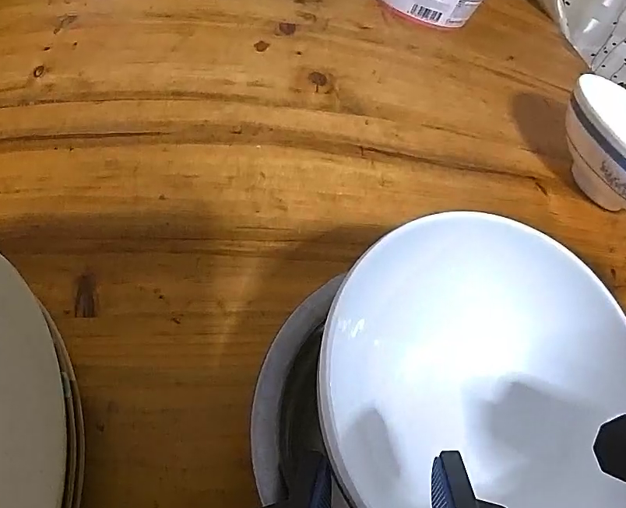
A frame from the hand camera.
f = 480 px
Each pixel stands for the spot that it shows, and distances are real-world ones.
Could you work out the distance between the spot at [167, 380] and the spot at [65, 459]?

6 centimeters

What margin of depth does the spot at [167, 380] have over the spot at [153, 492]?

2 centimeters

the depth at the spot at [65, 459]?

11 centimeters

how far is it the spot at [360, 303] to the spot at [562, 94]

37 centimeters

